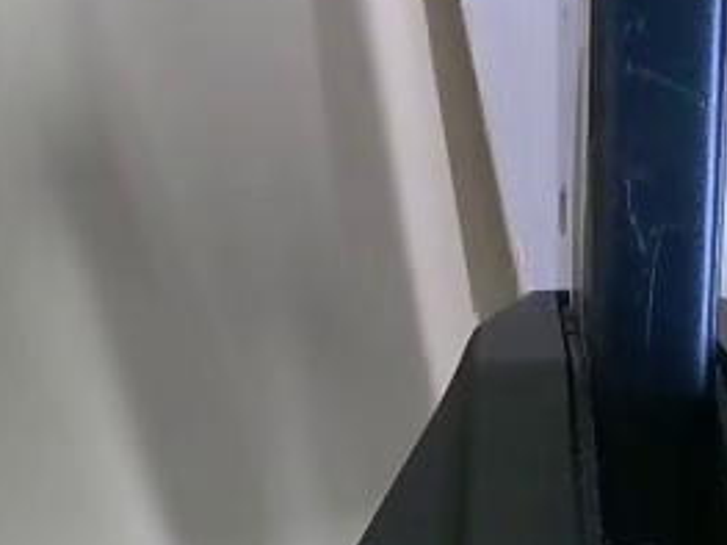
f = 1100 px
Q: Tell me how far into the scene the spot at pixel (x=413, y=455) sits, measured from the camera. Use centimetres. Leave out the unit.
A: 7.5
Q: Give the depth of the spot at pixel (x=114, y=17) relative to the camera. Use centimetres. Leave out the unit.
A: 13.9
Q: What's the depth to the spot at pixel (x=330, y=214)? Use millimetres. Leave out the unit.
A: 172
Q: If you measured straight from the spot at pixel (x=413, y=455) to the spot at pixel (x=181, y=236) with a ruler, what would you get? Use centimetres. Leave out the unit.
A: 7.9
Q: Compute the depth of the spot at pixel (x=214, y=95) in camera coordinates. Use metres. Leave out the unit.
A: 0.153
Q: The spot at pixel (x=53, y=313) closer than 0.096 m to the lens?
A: nope
